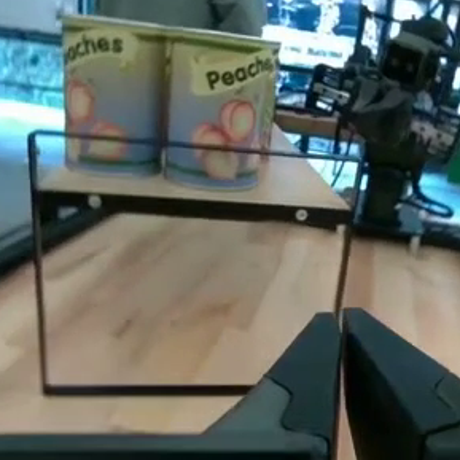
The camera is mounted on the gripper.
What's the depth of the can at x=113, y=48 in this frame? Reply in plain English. In camera coordinates, the can at x=113, y=48 has a depth of 12.5 inches.
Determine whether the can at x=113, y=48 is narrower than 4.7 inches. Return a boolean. true
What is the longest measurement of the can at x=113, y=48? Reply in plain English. The longest measurement of the can at x=113, y=48 is around 3.7 inches.
